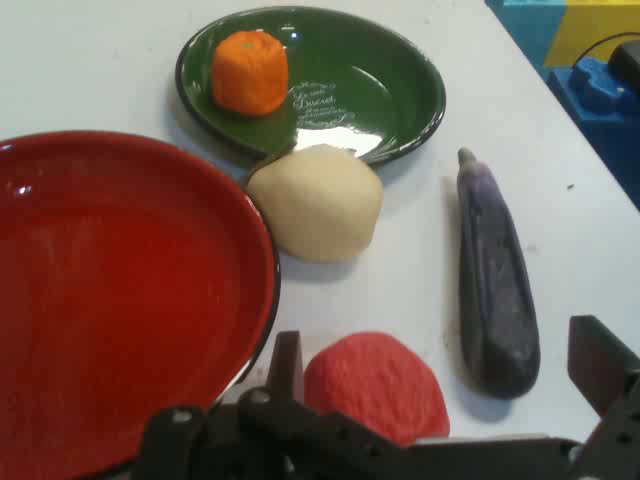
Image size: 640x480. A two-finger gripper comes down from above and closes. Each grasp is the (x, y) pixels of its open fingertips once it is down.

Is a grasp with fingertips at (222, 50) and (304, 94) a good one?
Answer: Yes

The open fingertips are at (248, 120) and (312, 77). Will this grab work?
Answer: No

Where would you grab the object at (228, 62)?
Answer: [[199, 75], [299, 85]]

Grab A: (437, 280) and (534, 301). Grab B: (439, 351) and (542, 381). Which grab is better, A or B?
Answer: A

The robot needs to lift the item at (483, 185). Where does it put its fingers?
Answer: [[429, 258], [539, 282]]

